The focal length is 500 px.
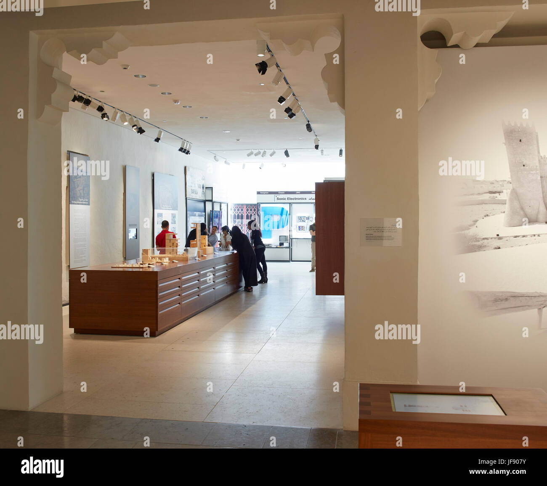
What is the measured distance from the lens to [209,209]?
16.8 meters

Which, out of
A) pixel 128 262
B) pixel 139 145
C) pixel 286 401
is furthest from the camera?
pixel 139 145

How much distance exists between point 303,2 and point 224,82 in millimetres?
3997

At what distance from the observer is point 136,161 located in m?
11.4

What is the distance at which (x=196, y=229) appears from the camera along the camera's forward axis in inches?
392

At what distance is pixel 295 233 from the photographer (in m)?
19.5

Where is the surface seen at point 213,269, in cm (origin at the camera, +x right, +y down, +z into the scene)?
(-113, 50, 942)

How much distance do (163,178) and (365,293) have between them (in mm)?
9926

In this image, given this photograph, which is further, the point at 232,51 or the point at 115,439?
the point at 232,51

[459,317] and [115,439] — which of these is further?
[459,317]

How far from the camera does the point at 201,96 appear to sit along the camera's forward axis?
8.37 m

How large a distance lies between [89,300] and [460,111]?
5231 mm

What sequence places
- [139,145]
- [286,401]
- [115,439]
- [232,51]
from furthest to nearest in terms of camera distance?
[139,145] > [232,51] > [286,401] > [115,439]

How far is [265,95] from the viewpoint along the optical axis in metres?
8.35

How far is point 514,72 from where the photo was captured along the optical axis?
4234 millimetres

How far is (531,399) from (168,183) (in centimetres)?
1208

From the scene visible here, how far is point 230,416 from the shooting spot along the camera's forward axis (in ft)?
13.2

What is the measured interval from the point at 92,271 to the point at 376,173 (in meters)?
4.56

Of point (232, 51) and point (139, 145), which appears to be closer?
point (232, 51)

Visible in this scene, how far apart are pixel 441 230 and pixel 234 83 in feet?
14.8

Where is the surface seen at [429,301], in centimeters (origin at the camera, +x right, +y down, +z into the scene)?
(137, 52, 440)

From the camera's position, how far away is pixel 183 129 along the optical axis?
11336 millimetres

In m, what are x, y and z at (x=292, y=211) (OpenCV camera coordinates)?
(0.73, -1.25, 19.61)
